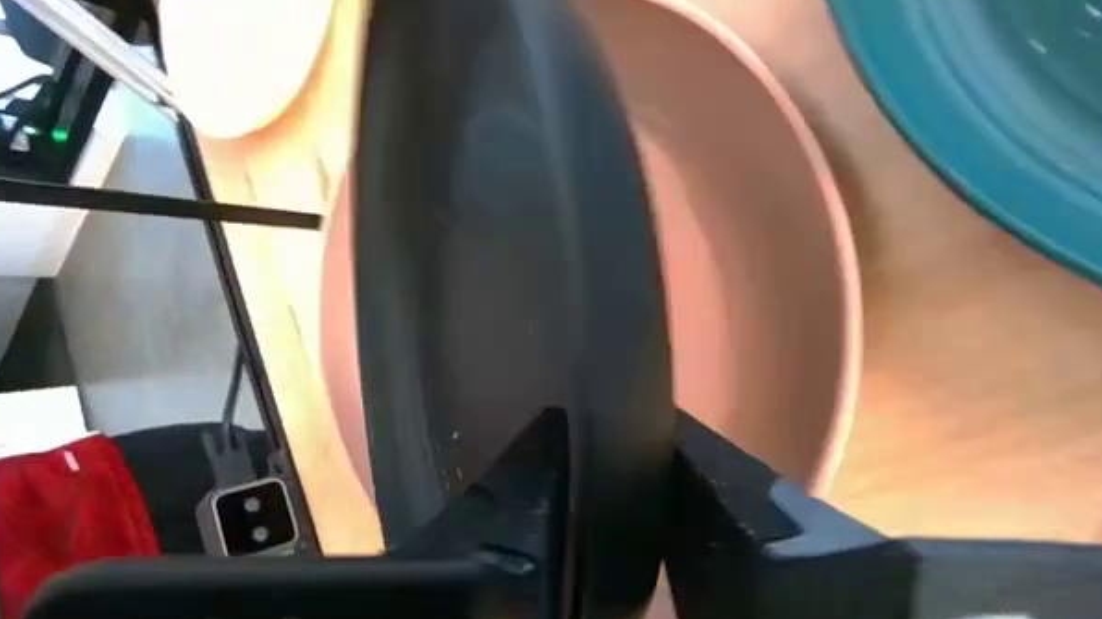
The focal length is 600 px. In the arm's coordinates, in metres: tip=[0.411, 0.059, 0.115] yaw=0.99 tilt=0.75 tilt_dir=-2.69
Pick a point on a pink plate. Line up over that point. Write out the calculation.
Pink plate: at (781, 311)
Where the gripper would land: (752, 396)
Error right in the picture ≈ 0.009 m
Error up in the picture ≈ 0.023 m
Picture right, in the arm's axes = (cos(yaw), sin(yaw)) = (cos(0.99), sin(0.99)) = (0.549, 0.836)
Picture up, in the arm's axes = (-sin(yaw), cos(yaw)) = (-0.836, 0.549)
Move = error right × picture right + error up × picture up = 0.009 × (0.549, 0.836) + 0.023 × (-0.836, 0.549) = (-0.014, 0.020) m
New position = tip + move = (0.411, 0.059) + (-0.014, 0.020) = (0.397, 0.079) m
Length of the move = √((-0.014)² + 0.020²) = 0.024 m
Already lined up (within 0.02 m)? 0.024 ≥ 0.02, so no
